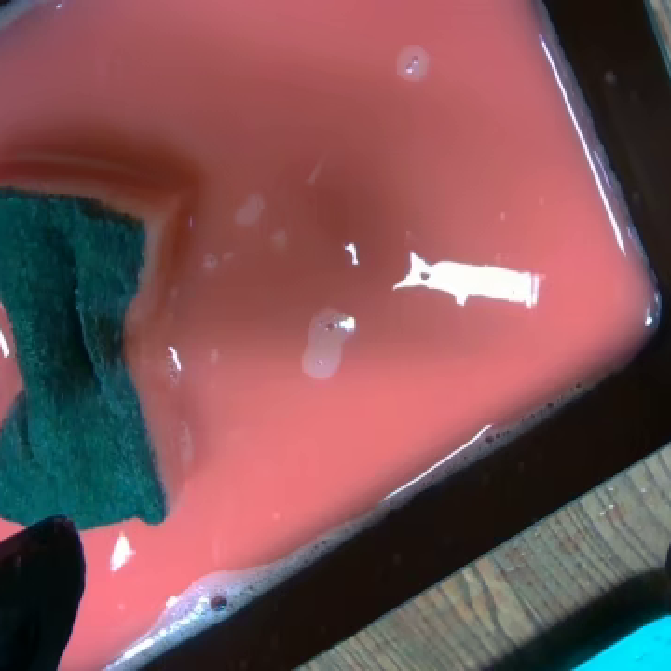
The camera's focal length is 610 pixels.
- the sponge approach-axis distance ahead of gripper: 6.2 centimeters
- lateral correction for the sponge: Left
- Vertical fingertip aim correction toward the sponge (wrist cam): Up
